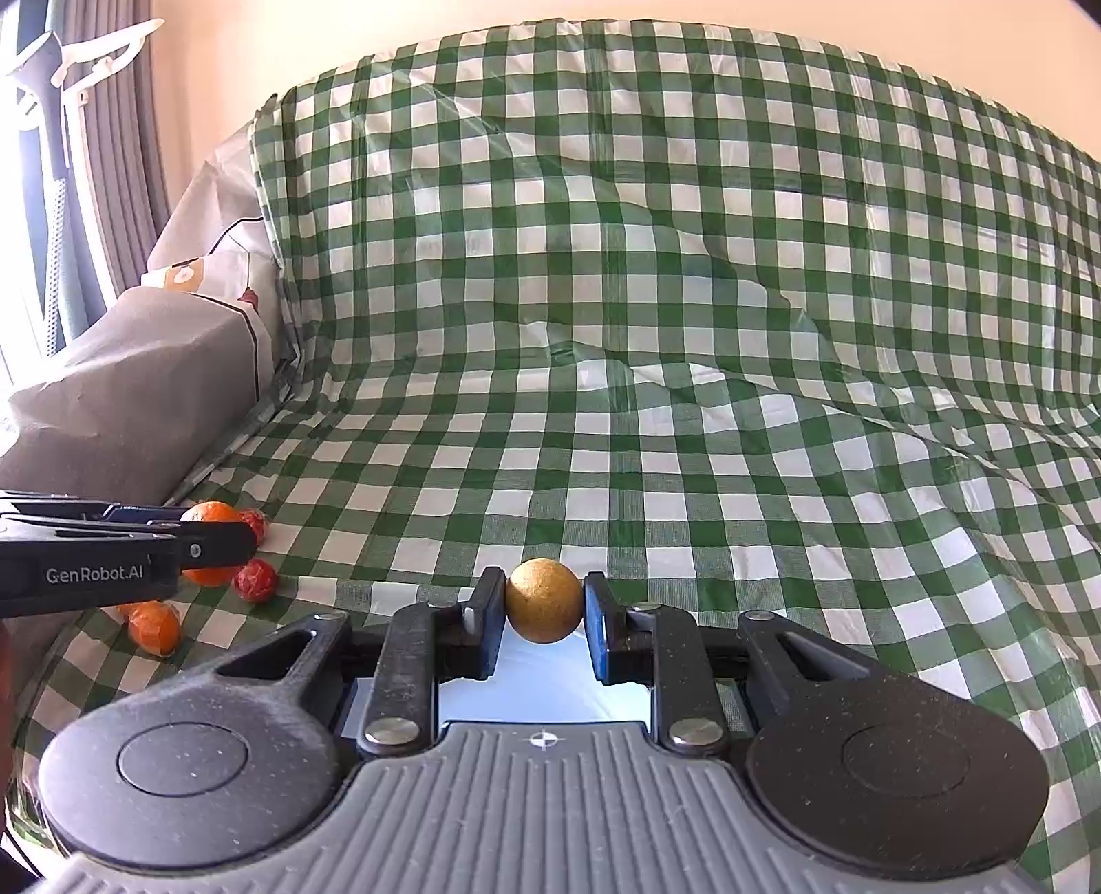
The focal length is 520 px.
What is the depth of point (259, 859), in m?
0.032
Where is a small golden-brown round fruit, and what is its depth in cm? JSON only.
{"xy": [544, 600], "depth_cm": 12.2}
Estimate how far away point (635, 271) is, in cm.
54.2
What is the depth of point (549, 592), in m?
0.123
